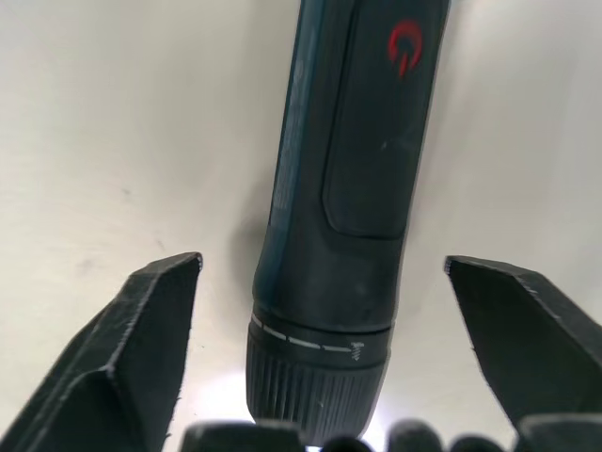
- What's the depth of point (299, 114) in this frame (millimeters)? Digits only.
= 91
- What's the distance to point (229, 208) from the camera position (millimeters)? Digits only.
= 112
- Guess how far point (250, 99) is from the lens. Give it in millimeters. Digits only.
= 105
